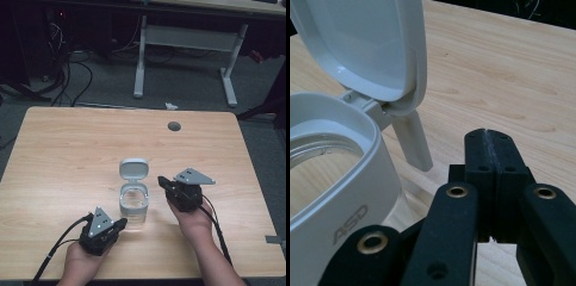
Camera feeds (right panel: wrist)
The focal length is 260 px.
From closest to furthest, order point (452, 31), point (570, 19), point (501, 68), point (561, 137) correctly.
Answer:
point (561, 137) < point (501, 68) < point (452, 31) < point (570, 19)

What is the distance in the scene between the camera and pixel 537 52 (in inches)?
13.98

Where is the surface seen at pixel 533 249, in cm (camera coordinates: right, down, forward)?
(2.7, 2.8, 6.5)

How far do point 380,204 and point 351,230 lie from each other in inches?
0.77

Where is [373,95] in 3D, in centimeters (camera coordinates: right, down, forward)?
(-3.4, -2.8, 15.6)

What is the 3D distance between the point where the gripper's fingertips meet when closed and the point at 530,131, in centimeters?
15.9

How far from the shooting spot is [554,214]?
0.059 m

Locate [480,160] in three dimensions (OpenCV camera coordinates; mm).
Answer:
(16, 6, 86)

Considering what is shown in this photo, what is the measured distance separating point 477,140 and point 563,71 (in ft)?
0.896

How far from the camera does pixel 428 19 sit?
1.546ft

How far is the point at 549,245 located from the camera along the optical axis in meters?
0.053

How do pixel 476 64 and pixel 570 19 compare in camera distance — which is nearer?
pixel 476 64

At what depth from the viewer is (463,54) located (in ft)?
1.218

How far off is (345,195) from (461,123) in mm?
185

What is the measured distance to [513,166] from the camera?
8.0 cm

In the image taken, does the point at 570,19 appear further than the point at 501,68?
Yes

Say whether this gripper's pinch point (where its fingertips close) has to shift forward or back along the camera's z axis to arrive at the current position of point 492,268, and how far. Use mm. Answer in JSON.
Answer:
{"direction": "forward", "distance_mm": 57}

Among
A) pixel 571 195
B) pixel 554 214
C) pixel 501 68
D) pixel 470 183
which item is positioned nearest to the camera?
pixel 554 214

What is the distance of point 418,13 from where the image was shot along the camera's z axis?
0.355 feet

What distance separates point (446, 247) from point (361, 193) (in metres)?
0.063

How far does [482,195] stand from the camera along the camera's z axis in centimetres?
8.0

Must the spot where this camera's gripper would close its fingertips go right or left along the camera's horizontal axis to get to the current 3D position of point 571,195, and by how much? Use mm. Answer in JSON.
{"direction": "right", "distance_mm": 89}

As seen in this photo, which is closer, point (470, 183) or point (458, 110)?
point (470, 183)

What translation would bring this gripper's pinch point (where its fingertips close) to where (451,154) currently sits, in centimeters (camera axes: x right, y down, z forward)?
(-0.5, 0.4, 13.3)

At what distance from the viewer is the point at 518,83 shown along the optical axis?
30.7cm

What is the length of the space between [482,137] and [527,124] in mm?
166
